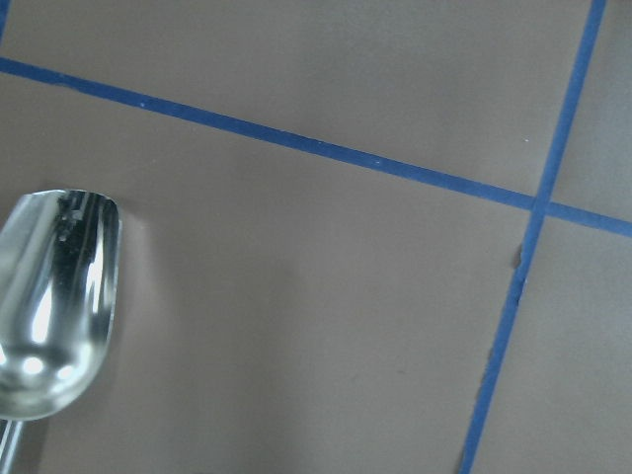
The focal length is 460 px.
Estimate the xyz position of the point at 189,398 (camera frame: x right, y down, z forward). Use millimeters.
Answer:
(-92, 117, 327)

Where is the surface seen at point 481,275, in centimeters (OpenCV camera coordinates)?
(11.6, 2.8, 32.3)

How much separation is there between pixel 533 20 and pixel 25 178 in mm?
374

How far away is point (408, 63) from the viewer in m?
0.318

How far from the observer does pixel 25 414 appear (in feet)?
0.906

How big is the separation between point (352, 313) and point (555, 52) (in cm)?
23.1

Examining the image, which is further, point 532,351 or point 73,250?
point 532,351

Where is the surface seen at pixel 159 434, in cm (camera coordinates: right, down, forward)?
(-11.3, 14.3, 32.8)

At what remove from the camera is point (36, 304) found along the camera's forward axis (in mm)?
284

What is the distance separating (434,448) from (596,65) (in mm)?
294

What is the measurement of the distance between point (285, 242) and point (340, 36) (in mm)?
149

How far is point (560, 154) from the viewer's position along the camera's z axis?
1.050 ft

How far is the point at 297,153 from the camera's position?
12.63 inches

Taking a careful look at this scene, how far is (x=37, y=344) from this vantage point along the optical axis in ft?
0.923

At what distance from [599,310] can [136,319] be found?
12.97 inches

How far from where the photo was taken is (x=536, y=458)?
0.327 m

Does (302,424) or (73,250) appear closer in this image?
(73,250)

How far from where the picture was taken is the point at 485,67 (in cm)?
31.8

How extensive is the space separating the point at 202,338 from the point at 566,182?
279 millimetres

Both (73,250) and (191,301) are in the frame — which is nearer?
(73,250)

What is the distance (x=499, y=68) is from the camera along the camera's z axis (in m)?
0.318
